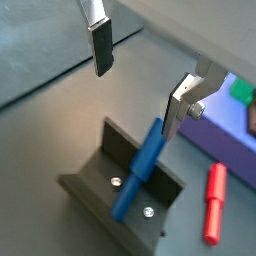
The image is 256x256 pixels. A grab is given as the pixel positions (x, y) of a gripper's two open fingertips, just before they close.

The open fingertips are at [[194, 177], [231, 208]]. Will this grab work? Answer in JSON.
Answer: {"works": true}

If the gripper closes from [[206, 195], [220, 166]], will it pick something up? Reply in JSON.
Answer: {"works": false, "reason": "finger_hits_object"}

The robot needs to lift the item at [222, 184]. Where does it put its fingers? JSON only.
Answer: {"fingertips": [[198, 191], [224, 211]]}

